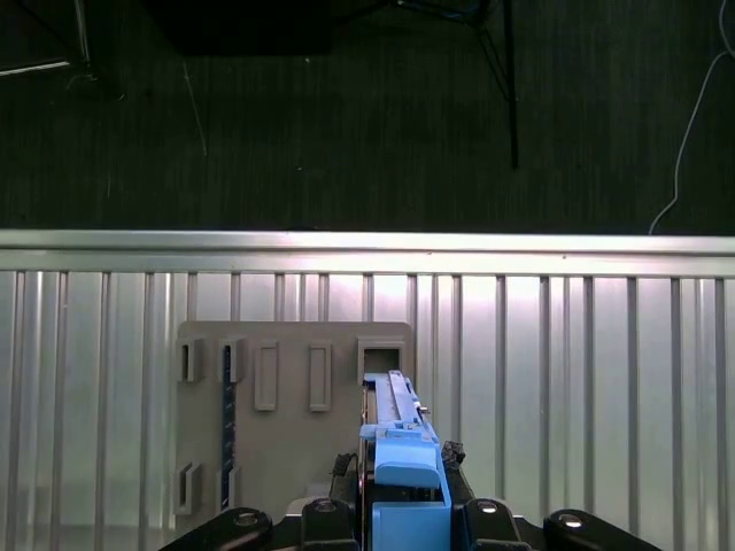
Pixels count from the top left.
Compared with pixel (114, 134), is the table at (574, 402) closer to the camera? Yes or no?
Yes
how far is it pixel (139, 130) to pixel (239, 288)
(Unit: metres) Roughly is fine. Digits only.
1.04
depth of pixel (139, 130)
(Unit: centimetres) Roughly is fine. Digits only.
122
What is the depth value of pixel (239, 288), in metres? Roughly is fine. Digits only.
0.41
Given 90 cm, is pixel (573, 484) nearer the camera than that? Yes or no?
Yes
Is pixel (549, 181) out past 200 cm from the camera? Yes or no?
No
